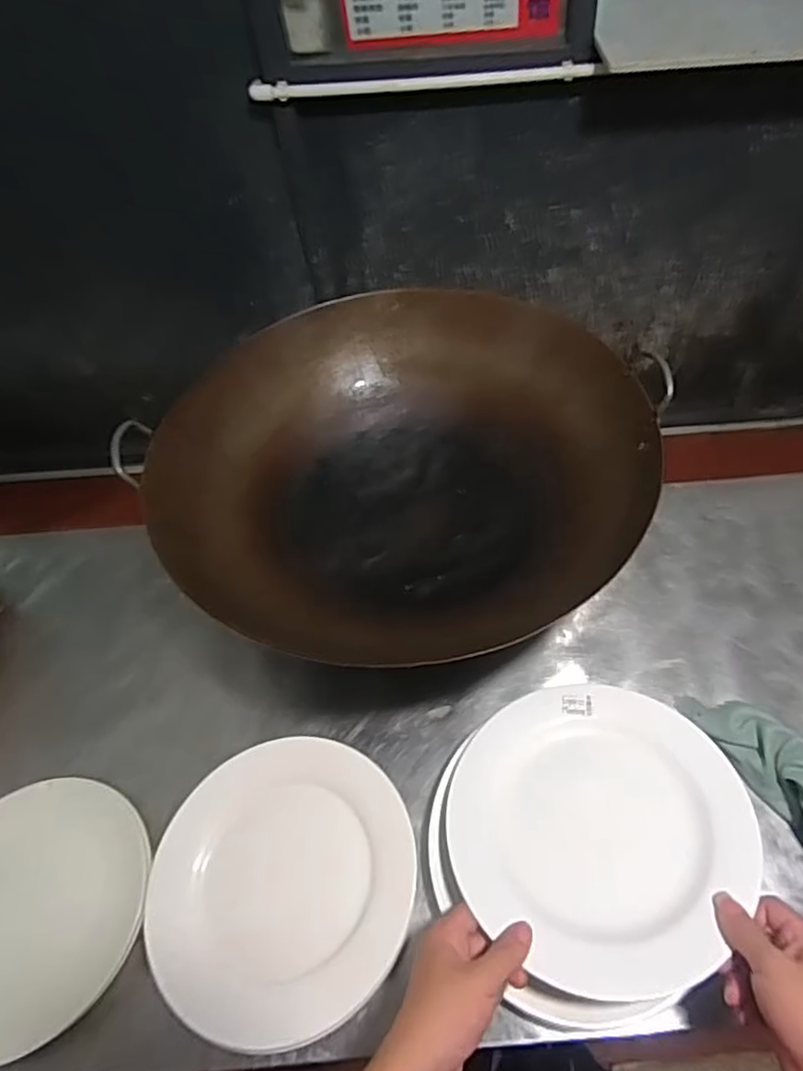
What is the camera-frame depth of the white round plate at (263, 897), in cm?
58.2
